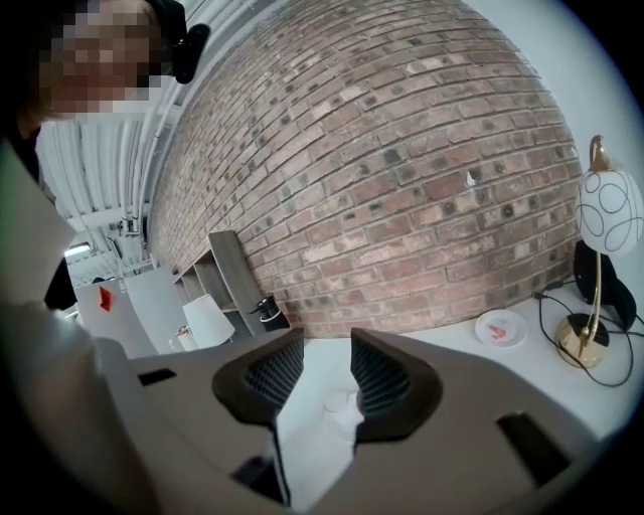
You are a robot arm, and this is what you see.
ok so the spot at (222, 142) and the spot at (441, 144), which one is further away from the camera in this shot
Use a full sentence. Comparing how far the spot at (222, 142) and the spot at (441, 144) are from the camera, the farther is the spot at (222, 142).
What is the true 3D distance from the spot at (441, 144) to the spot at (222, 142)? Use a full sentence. From the spot at (441, 144) to the spot at (222, 142) it is 865 millimeters.
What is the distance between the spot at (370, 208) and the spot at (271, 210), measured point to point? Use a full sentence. The real-world distance between the spot at (370, 208) and the spot at (271, 210) is approximately 351 millimeters.
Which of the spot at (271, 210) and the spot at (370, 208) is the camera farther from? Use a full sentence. For the spot at (271, 210) versus the spot at (370, 208), the deeper object is the spot at (271, 210).
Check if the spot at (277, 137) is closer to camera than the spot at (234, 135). yes
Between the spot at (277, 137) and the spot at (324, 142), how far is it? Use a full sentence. The 3D distance between the spot at (324, 142) and the spot at (277, 137) comes to 190 millimeters.
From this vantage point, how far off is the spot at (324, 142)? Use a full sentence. Relative to the camera, the spot at (324, 142) sits at a depth of 387 millimeters.
